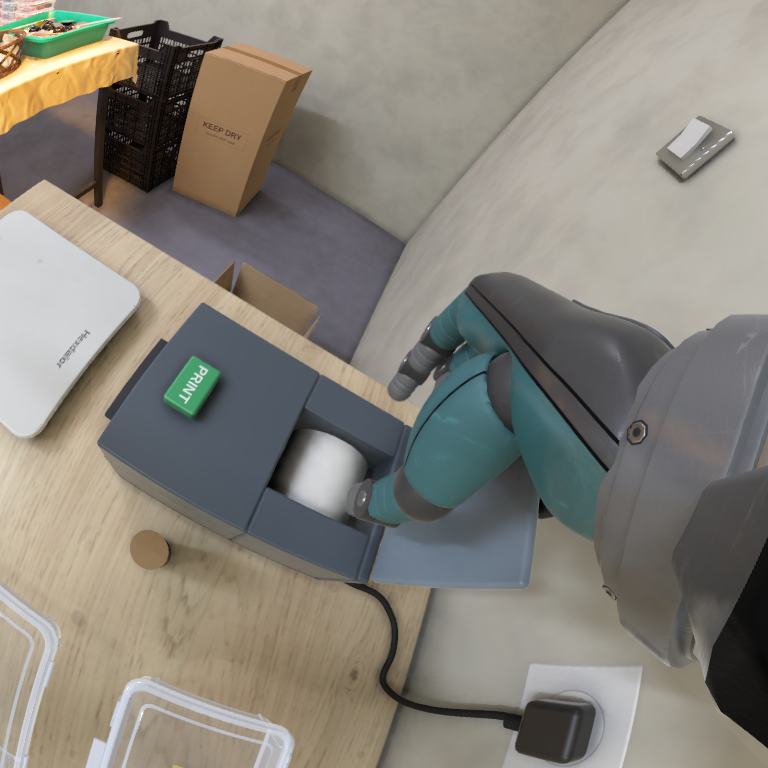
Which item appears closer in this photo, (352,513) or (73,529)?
(352,513)

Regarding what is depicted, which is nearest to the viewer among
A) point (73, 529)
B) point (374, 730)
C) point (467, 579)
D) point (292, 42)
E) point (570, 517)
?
point (570, 517)

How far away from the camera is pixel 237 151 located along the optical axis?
4.023ft

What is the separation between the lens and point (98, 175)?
1017mm

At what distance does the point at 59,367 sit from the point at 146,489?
127 mm

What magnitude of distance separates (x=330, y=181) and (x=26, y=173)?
1.671m

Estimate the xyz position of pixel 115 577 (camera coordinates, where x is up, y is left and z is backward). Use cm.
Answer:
(-13.9, 19.2, -19.3)

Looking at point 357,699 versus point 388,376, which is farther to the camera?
point 388,376

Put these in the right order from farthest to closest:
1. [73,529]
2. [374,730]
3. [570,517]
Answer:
[374,730] > [73,529] > [570,517]

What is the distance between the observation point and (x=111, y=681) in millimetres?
152

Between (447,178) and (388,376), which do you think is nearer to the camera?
(388,376)

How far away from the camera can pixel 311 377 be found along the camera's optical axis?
9.87 inches

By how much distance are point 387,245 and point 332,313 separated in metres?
0.672

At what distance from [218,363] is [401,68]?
5.918 ft

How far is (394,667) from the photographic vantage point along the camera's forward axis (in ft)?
0.857

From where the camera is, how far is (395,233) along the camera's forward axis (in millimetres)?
2026

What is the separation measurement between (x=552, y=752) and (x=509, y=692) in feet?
0.239

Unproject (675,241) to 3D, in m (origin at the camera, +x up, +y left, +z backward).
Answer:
(0.130, -0.266, -0.250)

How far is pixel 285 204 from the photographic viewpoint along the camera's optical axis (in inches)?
67.46

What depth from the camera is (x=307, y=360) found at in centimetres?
36.1

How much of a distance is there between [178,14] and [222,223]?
4.739ft

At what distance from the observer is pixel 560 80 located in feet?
3.171

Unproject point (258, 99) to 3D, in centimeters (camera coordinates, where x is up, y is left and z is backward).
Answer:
(104.7, 46.2, -103.8)
